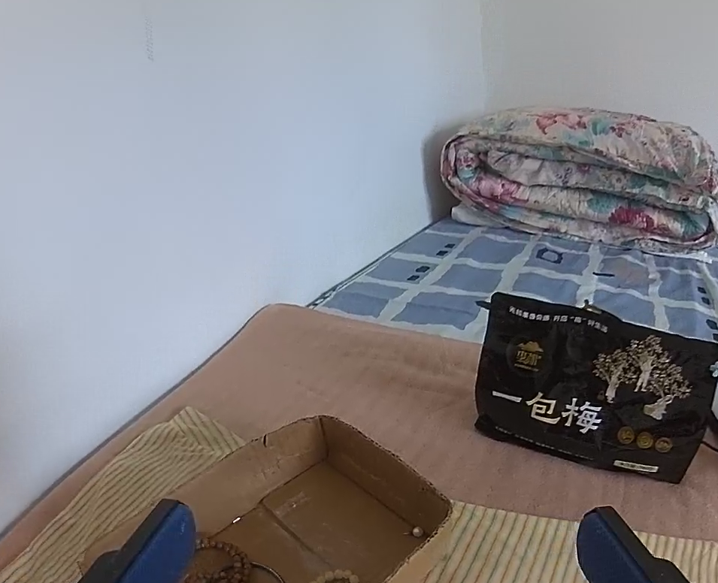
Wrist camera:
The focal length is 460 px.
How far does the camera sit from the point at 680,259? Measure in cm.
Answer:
93.2 cm, roughly.
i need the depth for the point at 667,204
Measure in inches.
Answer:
Its depth is about 36.1 in.
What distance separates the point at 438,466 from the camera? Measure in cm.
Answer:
Maybe 42.2 cm.
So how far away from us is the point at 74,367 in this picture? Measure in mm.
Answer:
I'd estimate 462 mm.
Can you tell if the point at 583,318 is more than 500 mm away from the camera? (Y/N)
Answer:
N
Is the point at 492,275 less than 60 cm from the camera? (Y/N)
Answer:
N
